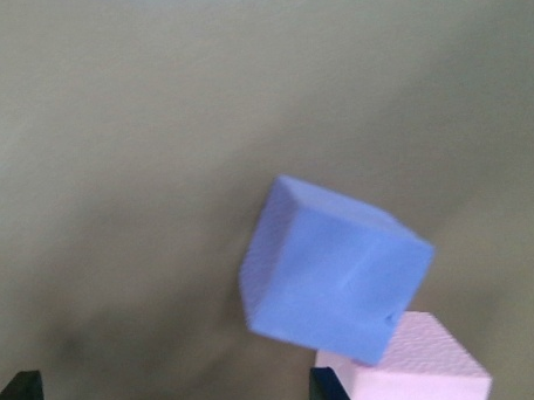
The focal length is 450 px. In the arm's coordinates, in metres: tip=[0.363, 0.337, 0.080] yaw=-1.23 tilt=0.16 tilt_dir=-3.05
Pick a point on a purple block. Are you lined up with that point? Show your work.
Purple block: at (334, 271)
Going straight down, the gripper lands at: (192, 275)
Gap right in the image ≈ 0.061 m
Gap up in the image ≈ 0.028 m
Image right, in the arm's axes = (cos(yaw), sin(yaw)) = (cos(-1.23), sin(-1.23)) = (0.334, -0.942)
Image up, in the arm's axes = (-sin(yaw), cos(yaw)) = (0.942, 0.334)
Move = gap right × image right + gap up × image up = 0.061 × (0.334, -0.942) + 0.028 × (0.942, 0.334) = (0.047, -0.048) m
New position = tip + move = (0.363, 0.337) + (0.047, -0.048) = (0.410, 0.289) m
Distance to move = √(0.047² + (-0.048)²) = 0.067 m
Lined up (within 0.02 m)? 0.067 ≥ 0.02, so no
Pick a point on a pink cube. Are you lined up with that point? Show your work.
Pink cube: at (428, 386)
Going straight down, the gripper lands at: (192, 275)
Gap right in the image ≈ 0.105 m
Gap up in the image ≈ -0.025 m
Image right, in the arm's axes = (cos(yaw), sin(yaw)) = (cos(-1.23), sin(-1.23)) = (0.334, -0.942)
Image up, in the arm's axes = (-sin(yaw), cos(yaw)) = (0.942, 0.334)
Move = gap right × image right + gap up × image up = 0.105 × (0.334, -0.942) + (-0.025) × (0.942, 0.334) = (0.012, -0.107) m
New position = tip + move = (0.363, 0.337) + (0.012, -0.107) = (0.375, 0.230) m
Distance to move = √(0.012² + (-0.107)²) = 0.108 m
Lined up (within 0.02 m)? 0.108 ≥ 0.02, so no
